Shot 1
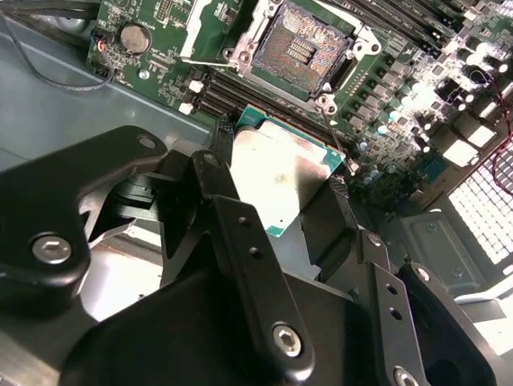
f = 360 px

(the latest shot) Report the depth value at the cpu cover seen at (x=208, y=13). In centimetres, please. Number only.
25.2

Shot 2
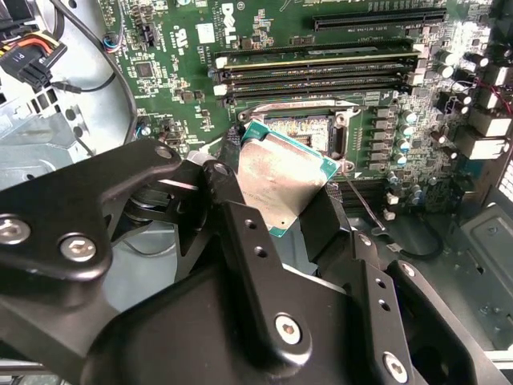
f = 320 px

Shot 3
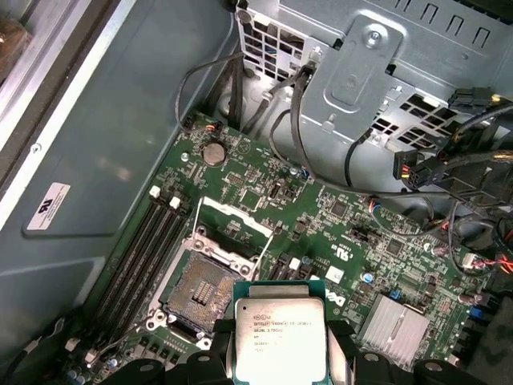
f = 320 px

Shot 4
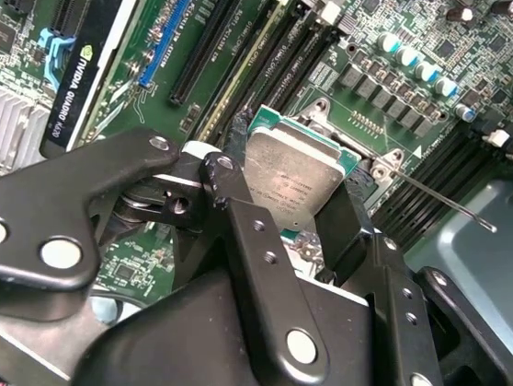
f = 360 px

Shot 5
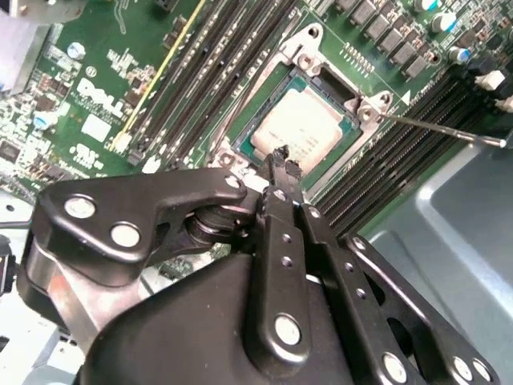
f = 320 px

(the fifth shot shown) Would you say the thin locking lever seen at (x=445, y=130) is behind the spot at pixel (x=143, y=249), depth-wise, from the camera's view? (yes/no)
Yes

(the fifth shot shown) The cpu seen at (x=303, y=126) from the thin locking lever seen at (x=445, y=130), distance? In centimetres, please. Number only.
7.1

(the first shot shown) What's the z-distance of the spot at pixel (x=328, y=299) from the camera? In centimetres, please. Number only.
9.0

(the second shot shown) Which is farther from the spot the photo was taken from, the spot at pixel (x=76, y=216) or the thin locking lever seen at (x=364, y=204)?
thin locking lever seen at (x=364, y=204)

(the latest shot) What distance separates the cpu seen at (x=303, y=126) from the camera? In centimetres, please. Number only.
18.0

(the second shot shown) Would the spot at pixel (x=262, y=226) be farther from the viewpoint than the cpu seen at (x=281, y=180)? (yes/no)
No

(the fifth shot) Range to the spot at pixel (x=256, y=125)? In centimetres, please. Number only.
18.4

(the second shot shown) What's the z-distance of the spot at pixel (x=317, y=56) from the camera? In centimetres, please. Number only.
23.8

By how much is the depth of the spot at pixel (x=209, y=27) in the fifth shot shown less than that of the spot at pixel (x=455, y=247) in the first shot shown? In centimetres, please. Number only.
10.2

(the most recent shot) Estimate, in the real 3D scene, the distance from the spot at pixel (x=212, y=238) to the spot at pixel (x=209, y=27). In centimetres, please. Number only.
11.1

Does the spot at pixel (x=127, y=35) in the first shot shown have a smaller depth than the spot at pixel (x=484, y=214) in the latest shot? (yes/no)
No

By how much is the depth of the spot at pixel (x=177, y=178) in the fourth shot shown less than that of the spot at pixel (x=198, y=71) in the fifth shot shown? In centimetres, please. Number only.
6.5

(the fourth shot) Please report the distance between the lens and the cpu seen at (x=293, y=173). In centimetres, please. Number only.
14.3

